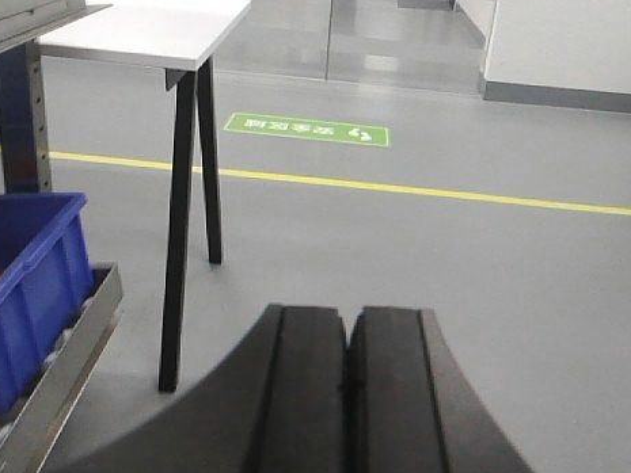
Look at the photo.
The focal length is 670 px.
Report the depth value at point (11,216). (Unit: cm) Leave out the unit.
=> 111.2
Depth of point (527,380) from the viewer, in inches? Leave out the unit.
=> 62.1
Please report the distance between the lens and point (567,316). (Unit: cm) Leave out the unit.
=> 183.0
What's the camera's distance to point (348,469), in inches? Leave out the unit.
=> 3.2
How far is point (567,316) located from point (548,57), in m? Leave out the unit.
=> 2.230
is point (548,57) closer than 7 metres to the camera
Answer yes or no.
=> yes
